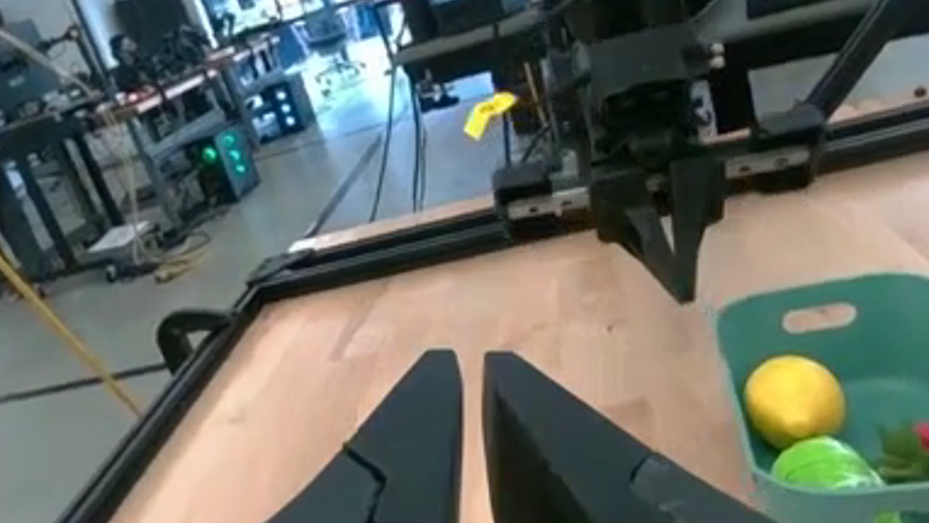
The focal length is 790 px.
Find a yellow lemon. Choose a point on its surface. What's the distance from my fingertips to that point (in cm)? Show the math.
Where the fingertips would meet: pixel (475, 393), depth: about 11.0 cm
Yellow lemon: pixel (794, 397), depth: about 34.8 cm
Ahead = object depth - fingertip depth = 34.8 - 11.0 = 23.8 cm
Right of the fingertips: about 16.4 cm
Down from the fingertips: about 4.4 cm
Straight-line distance = sqrt(ahead^2 + right^2 + down^2) = sqrt(23.8^2 + 16.4^2 + 4.4^2) = 29.2 cm
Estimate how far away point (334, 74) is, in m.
5.19
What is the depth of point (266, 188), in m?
5.13
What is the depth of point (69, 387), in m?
3.13
